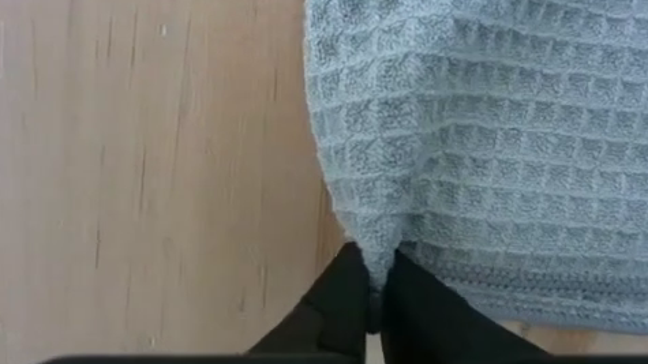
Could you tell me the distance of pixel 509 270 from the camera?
0.104m

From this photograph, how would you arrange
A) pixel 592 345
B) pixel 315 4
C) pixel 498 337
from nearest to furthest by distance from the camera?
pixel 498 337
pixel 315 4
pixel 592 345

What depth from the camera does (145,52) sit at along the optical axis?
9.7 cm

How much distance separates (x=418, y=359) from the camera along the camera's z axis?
0.069m

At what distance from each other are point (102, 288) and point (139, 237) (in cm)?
1.6

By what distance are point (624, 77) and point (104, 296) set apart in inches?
5.15

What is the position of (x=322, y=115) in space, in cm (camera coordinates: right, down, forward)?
(0.0, -1.4, 9.4)

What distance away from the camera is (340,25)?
0.295 ft

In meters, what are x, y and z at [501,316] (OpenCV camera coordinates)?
(0.044, 0.033, 0.108)

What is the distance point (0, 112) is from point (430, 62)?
0.305 ft

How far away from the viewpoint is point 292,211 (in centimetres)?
10.5

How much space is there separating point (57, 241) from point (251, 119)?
0.053 meters

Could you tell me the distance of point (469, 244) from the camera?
10.2 centimetres

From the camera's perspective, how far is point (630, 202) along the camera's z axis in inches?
4.07

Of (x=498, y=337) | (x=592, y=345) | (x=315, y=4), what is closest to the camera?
(x=498, y=337)

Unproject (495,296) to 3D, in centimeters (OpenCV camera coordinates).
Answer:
(4.2, 2.8, 10.6)

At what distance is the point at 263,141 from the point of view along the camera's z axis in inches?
4.03

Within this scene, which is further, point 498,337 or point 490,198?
point 490,198

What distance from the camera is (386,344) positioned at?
91mm

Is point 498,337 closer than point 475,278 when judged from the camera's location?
Yes

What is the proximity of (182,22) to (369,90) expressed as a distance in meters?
0.044

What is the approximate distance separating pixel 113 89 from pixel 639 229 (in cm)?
12.7

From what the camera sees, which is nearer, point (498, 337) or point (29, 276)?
point (498, 337)
